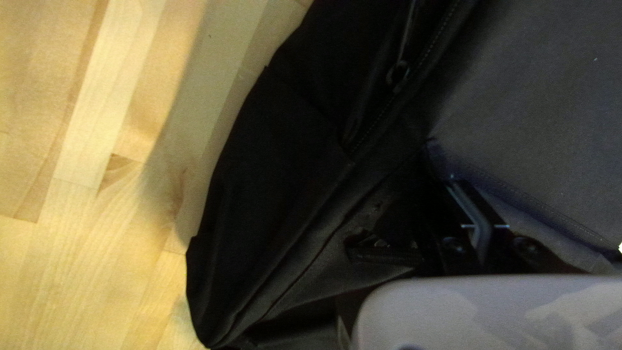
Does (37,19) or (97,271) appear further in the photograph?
(97,271)

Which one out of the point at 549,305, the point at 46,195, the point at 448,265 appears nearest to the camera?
the point at 549,305

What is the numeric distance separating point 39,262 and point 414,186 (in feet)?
0.89

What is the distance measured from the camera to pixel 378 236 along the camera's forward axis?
0.523ft

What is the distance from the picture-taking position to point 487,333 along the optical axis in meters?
0.07

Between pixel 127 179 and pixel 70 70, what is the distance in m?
0.08

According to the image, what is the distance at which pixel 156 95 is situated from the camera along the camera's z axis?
0.23 metres

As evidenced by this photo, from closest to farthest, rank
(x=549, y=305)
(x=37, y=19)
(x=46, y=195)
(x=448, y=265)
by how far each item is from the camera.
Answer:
(x=549, y=305) → (x=448, y=265) → (x=37, y=19) → (x=46, y=195)

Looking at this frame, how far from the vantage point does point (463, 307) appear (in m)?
0.07

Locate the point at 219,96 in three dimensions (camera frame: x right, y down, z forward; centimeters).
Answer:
(-6.5, -6.2, 24.7)

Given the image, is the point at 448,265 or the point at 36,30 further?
the point at 36,30

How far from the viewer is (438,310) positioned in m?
0.08

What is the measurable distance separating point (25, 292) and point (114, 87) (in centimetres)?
17.1

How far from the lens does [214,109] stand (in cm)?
24.9

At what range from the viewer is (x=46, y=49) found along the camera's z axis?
0.21 m

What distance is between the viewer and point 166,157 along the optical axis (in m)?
0.25

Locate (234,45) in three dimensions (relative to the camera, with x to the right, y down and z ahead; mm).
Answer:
(-52, -95, 238)

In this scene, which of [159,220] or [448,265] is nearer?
[448,265]

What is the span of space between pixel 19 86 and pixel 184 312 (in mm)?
209

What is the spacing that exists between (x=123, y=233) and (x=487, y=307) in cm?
26.1

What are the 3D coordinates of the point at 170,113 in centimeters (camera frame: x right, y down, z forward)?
(-9.8, -4.8, 24.1)

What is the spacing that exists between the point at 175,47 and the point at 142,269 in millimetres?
174

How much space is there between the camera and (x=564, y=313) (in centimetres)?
7.1
